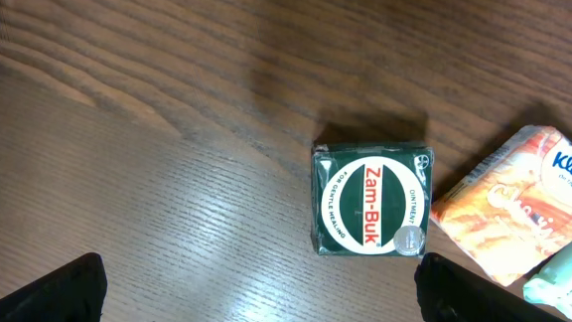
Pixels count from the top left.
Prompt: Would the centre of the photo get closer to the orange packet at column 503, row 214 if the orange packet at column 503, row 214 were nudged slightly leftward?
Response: Yes

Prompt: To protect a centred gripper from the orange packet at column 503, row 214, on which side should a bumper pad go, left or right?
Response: Right

